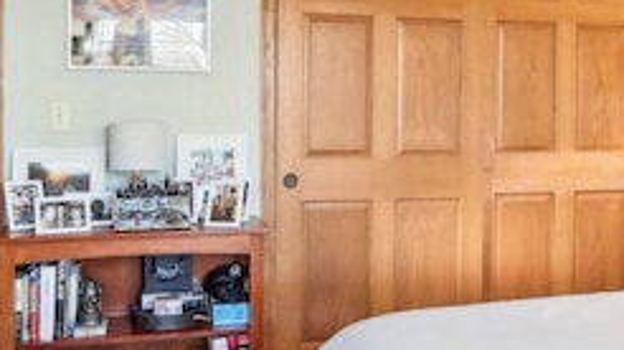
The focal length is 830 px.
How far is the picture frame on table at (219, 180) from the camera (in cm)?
316.8
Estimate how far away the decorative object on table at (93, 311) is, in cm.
286.1
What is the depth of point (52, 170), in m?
2.97
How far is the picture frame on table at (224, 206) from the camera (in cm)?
298.6
